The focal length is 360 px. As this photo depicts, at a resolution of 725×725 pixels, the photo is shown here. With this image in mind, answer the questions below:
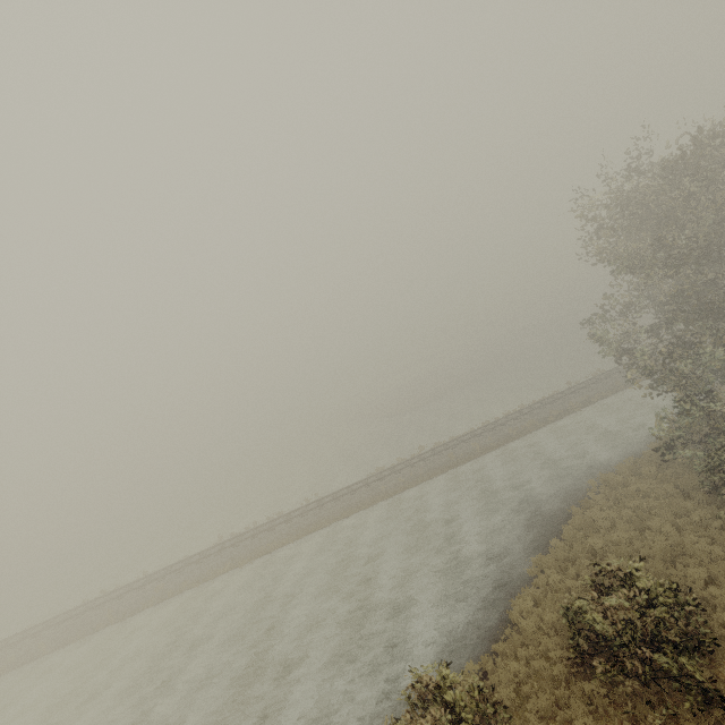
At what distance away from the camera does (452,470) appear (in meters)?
29.8

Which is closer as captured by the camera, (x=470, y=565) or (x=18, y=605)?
(x=470, y=565)

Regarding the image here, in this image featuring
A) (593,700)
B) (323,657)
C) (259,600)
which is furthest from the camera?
(259,600)

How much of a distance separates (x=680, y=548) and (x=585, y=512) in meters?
4.18

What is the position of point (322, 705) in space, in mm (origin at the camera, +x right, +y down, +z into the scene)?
(-1423, 12127, 12828)

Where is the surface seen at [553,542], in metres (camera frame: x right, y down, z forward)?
(8.38, 7.88, 15.91)

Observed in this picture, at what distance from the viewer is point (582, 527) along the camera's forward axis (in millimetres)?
15875

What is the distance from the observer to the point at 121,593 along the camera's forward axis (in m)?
26.9

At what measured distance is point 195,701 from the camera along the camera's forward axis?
1527 centimetres

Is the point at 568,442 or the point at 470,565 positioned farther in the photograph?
the point at 568,442

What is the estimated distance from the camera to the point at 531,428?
32.2m

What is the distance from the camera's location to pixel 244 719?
13445 mm

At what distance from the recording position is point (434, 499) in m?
26.0

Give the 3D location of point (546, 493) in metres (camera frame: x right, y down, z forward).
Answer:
(10.67, 7.59, 21.02)

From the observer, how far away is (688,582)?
1157cm

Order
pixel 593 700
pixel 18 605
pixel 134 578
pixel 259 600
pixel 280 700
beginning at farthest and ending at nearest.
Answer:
pixel 18 605 > pixel 134 578 > pixel 259 600 > pixel 280 700 > pixel 593 700

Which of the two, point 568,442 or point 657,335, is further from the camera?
point 568,442
